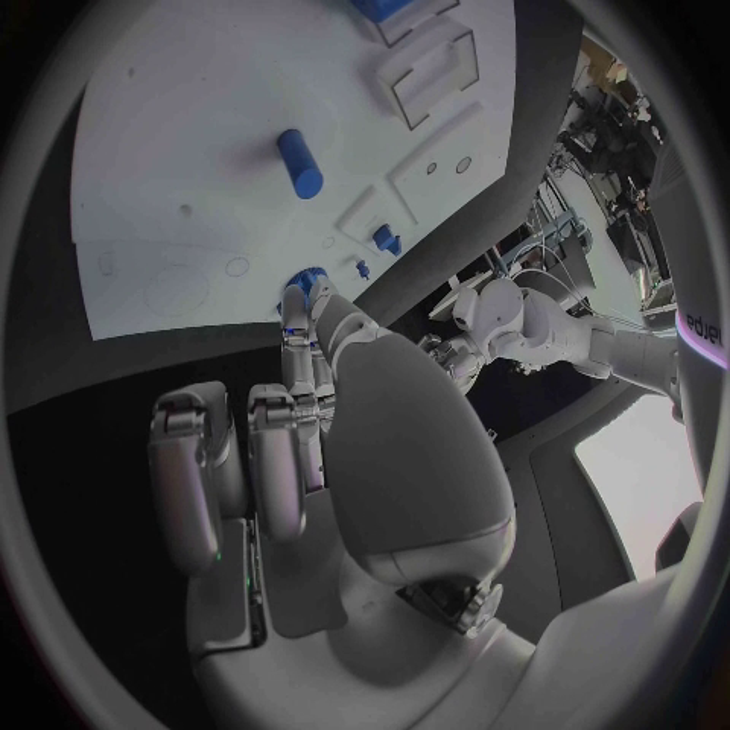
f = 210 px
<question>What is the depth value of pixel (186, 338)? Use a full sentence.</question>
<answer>In camera coordinates, pixel (186, 338) has a depth of 7.7 inches.</answer>
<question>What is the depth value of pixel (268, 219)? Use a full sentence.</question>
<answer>In camera coordinates, pixel (268, 219) has a depth of 5.7 inches.</answer>
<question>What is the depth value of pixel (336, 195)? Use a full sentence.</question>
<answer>In camera coordinates, pixel (336, 195) has a depth of 6.3 inches.</answer>
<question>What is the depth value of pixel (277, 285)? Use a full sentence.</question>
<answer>In camera coordinates, pixel (277, 285) has a depth of 8.9 inches.</answer>
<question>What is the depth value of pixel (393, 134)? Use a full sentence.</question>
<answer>In camera coordinates, pixel (393, 134) has a depth of 4.9 inches.</answer>
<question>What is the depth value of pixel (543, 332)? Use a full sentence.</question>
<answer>In camera coordinates, pixel (543, 332) has a depth of 10.1 inches.</answer>
